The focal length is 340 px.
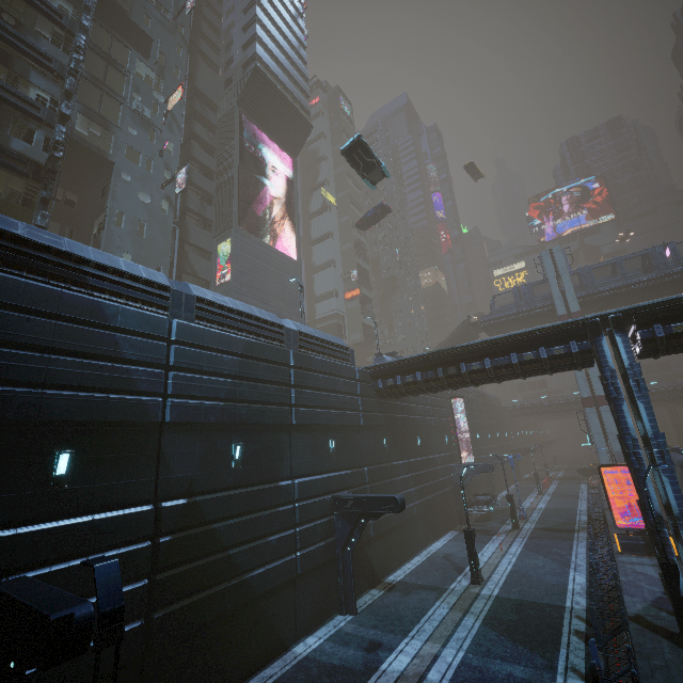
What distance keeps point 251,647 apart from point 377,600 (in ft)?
23.0

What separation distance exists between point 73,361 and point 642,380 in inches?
838

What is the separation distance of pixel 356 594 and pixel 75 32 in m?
38.4

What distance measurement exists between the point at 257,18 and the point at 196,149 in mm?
18062

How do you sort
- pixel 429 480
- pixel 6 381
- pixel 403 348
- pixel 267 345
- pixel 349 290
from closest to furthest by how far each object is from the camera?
pixel 6 381, pixel 267 345, pixel 429 480, pixel 349 290, pixel 403 348

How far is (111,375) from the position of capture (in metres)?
9.99

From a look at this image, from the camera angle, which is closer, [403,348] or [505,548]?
[505,548]

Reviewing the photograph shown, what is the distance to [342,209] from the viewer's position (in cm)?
6712

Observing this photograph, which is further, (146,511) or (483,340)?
(483,340)

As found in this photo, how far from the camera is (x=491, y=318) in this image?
139 ft

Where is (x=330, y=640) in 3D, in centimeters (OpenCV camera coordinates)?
(-44, 1168, 1332)

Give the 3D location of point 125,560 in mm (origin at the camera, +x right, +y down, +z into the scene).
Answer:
(-5834, 5920, 9219)

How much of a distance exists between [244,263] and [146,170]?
1010 centimetres

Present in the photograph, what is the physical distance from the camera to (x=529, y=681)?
10.3 meters

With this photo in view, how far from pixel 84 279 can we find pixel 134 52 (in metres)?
30.2

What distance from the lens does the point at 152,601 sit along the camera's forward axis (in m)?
9.57

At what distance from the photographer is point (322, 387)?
59.7 ft

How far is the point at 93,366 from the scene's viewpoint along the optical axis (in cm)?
966

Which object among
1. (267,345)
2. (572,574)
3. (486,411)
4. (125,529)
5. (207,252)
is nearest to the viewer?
(125,529)

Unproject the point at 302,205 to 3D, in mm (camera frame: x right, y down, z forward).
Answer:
(-7942, -27741, 69625)

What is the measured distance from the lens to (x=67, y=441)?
8.97 meters

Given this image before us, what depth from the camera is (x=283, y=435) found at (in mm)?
15328

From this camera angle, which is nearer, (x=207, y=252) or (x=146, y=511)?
(x=146, y=511)
